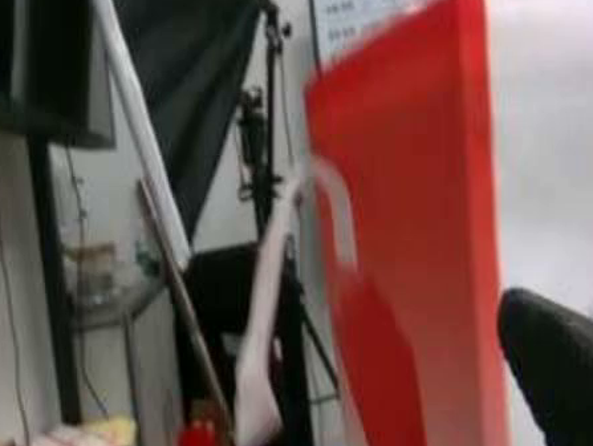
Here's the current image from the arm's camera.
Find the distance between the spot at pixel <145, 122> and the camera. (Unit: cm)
124 cm.

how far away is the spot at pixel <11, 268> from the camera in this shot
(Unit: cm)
119 cm.

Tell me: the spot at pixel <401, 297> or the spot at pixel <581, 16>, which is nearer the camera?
The spot at pixel <581, 16>.

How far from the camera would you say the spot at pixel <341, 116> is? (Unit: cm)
28 cm.

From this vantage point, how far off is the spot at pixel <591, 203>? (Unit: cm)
22 cm.

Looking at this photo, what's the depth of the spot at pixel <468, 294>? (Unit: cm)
21 cm.

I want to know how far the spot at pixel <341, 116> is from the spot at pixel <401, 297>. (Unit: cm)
6 cm.

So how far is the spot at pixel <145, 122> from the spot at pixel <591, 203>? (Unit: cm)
110 cm.

